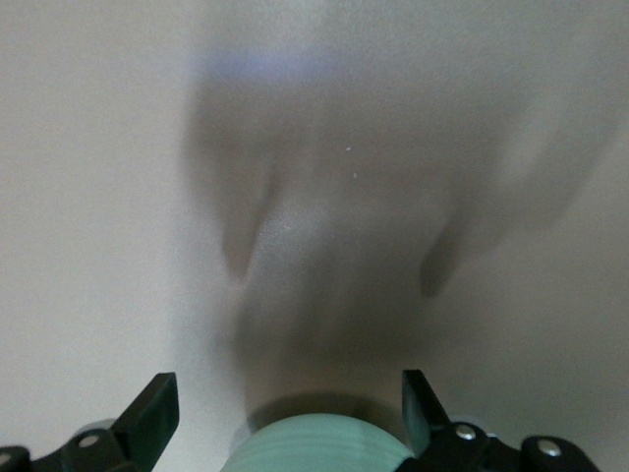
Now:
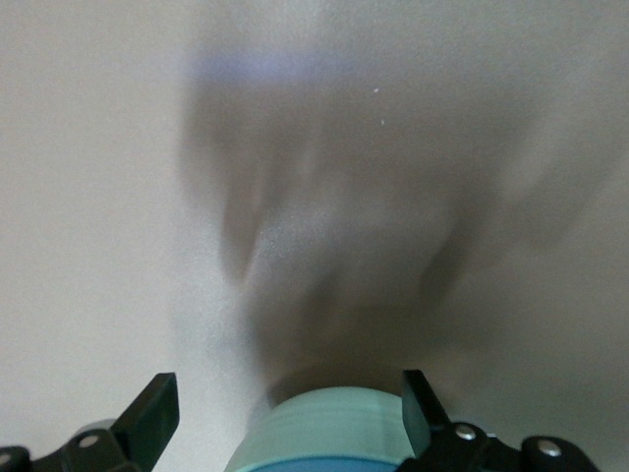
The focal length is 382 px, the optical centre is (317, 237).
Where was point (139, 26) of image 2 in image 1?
[137, 91]
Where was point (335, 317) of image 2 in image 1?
[316, 343]
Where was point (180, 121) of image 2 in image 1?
[173, 171]
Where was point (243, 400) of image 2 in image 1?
[231, 421]
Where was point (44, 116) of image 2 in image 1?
[49, 165]
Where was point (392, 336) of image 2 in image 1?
[369, 361]
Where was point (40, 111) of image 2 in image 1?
[46, 161]
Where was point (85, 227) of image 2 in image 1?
[83, 263]
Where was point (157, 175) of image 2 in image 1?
[152, 217]
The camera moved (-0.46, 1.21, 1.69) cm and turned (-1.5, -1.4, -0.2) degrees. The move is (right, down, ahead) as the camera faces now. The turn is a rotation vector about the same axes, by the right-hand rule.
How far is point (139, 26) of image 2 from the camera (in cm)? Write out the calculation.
Match in image 1: (137, 91)
Lens distortion: small
Corrected for the turn = (137, 91) rotated by (1.5, 1.4, 0.2) degrees = (147, 81)
Disparity in y = 81 - 26 = 55 px
Pixels from centre = 81 - 237 = -156 px
Depth = (focal length * move down - pixels from centre * move ahead) / disparity = (382 * 1.21 - (-156) * 1.69) / 55 = (462.22 - (-263.64)) / 55 = 725.86 / 55 = 13.2 cm
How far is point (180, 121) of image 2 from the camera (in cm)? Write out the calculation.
Match in image 1: (173, 171)
Lens distortion: small
Corrected for the turn = (173, 171) rotated by (1.5, 1.4, 0.2) degrees = (183, 161)
Disparity in y = 161 - 121 = 40 px
Pixels from centre = 161 - 237 = -76 px
Depth = (focal length * move down - pixels from centre * move ahead) / disparity = (382 * 1.21 - (-76) * 1.69) / 40 = (462.22 - (-128.44)) / 40 = 590.66 / 40 = 14.8 cm
